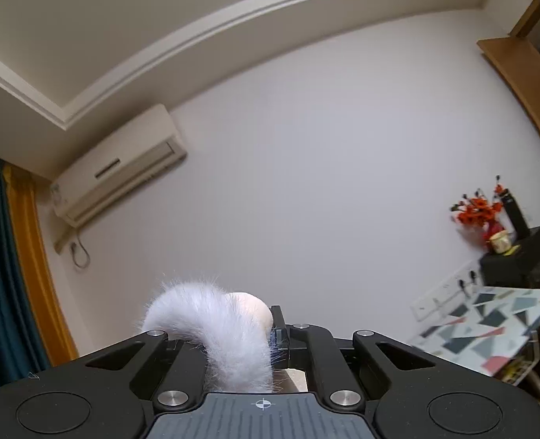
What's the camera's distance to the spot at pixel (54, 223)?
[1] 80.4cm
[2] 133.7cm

2

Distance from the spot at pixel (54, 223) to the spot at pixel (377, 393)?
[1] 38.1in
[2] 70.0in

2

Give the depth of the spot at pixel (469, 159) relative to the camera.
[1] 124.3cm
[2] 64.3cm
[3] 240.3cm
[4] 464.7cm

1

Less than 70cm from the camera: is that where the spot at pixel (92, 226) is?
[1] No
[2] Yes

1

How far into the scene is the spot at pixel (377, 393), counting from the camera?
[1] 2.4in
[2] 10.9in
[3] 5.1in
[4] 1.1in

1

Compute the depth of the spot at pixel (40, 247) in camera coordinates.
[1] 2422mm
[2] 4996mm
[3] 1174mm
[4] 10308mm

3

